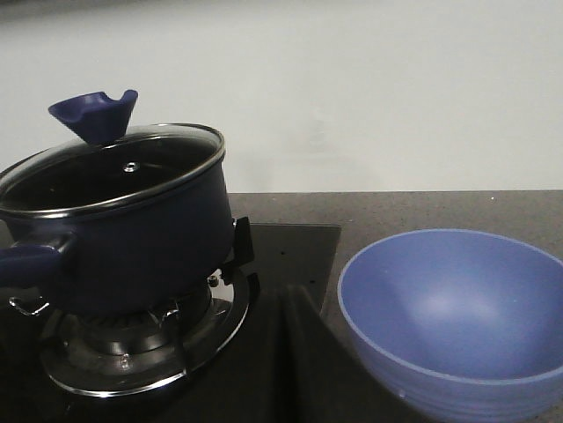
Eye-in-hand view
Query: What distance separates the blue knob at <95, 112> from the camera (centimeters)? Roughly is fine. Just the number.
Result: 30
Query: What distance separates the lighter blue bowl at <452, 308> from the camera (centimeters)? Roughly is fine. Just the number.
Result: 33
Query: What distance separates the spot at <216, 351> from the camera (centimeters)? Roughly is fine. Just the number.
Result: 33
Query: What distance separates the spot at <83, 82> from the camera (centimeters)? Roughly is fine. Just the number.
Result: 59
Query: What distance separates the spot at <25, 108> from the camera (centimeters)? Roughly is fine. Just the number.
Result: 62
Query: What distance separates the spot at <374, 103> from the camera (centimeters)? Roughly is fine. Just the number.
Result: 54
